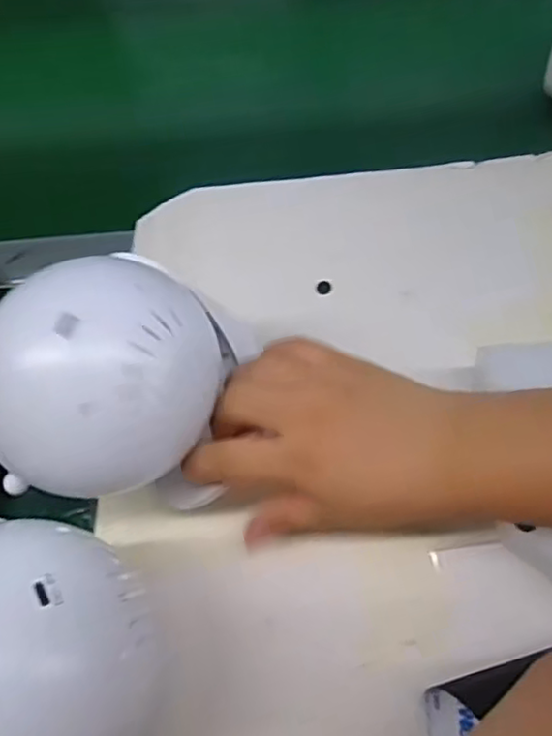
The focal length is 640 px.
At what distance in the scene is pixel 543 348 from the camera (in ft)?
1.104

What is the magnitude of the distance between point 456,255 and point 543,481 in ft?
0.619

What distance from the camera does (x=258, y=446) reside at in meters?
0.295

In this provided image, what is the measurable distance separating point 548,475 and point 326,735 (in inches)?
6.11

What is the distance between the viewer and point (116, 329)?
0.266 meters

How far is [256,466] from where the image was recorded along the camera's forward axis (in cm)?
29.5

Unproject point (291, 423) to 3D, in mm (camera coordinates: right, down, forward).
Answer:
(8, 23, 292)

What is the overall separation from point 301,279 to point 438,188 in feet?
0.394

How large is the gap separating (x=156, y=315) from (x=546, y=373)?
20.5 cm

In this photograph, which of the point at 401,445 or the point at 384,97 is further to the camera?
the point at 384,97

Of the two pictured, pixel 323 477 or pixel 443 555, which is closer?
pixel 323 477

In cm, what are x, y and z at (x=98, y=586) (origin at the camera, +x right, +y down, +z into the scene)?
(-6.7, 8.1, 26.8)

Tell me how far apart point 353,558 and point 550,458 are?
111 millimetres

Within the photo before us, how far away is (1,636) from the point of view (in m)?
0.247

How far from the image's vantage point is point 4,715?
24.1 centimetres

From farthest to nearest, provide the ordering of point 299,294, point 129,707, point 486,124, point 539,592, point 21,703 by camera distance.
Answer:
point 486,124 → point 299,294 → point 539,592 → point 129,707 → point 21,703

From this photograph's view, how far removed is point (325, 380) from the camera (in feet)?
0.980

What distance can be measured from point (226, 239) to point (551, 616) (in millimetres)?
287

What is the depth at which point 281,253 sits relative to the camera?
42.3 cm

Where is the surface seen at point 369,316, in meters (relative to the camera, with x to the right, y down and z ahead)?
(0.061, -0.036, 0.412)

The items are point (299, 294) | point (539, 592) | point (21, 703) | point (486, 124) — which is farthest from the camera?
point (486, 124)

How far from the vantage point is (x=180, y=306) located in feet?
0.979
